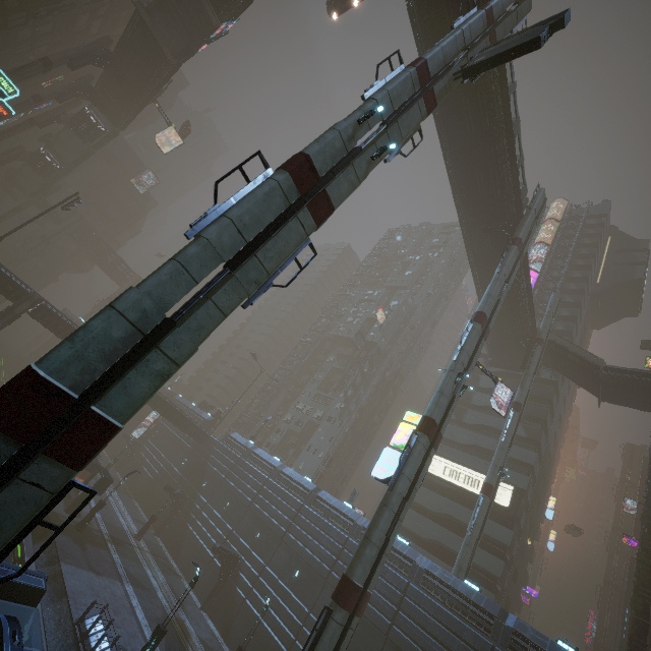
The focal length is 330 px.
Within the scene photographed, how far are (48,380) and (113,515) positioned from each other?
38.2 m

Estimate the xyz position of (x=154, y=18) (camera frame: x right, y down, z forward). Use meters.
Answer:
(-17.61, -31.50, 33.44)

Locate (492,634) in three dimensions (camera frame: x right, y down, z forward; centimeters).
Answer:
(1075, 1983, 2091)

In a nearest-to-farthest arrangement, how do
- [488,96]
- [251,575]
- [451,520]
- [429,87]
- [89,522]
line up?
[429,87], [488,96], [89,522], [251,575], [451,520]

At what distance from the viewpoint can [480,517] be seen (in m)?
27.7

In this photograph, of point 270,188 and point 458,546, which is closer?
point 270,188

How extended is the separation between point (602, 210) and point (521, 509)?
188 ft

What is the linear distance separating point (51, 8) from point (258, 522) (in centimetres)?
6319

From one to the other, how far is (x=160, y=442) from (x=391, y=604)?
41296 millimetres

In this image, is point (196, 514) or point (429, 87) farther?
point (196, 514)

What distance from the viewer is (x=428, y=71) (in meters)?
14.5

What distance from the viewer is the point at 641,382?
104ft

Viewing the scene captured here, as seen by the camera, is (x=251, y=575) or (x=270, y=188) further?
(x=251, y=575)

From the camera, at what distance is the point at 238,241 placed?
891cm

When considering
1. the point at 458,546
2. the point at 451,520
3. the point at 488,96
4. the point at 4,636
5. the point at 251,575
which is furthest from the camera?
the point at 451,520

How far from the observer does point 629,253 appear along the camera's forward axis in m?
55.7

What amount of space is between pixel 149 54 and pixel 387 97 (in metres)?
39.3

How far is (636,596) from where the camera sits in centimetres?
2712

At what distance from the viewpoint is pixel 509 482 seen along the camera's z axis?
1407 inches

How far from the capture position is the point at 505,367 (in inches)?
1759

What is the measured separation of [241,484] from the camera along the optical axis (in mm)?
37969

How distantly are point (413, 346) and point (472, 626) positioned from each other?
50994 millimetres

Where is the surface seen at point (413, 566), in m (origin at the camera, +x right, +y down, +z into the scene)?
(6.85, 18.74, 25.36)
